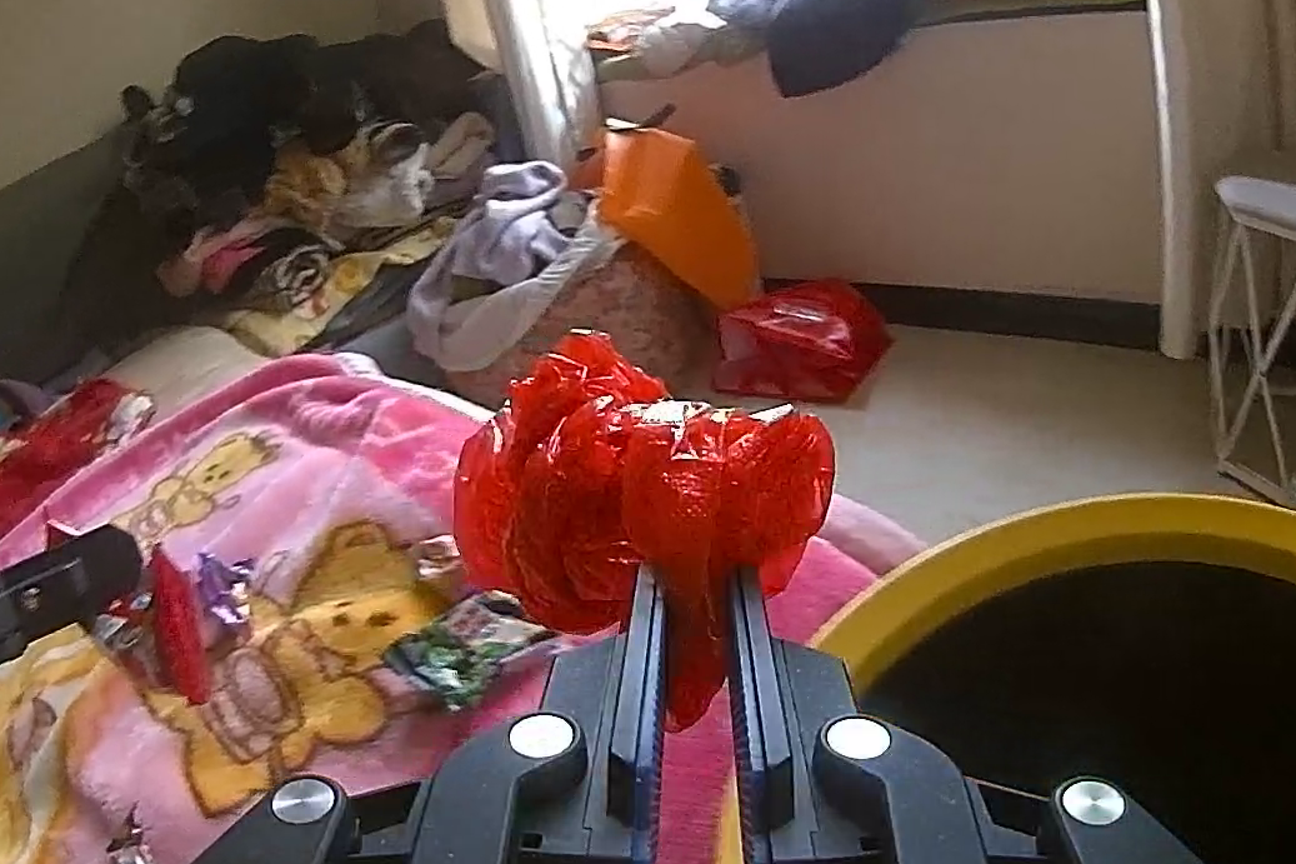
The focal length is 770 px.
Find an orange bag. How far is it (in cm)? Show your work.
Position in the image: (679, 209)
Opposite edges: (603, 149), (759, 268)
Span in the image = sqrt((759 - 603)^2 + (268 - 149)^2) = 196 px
True span: about 42.6 cm
Distance from the camera = focal length * true span / span in the image = 770 * 42.6 / 196 = 167.4 cm
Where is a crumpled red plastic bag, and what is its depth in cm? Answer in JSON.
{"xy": [641, 484], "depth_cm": 12.6}
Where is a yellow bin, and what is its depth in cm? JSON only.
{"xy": [1191, 528], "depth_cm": 25.9}
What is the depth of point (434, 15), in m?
2.170
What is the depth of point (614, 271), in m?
1.533
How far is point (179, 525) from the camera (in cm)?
54.5
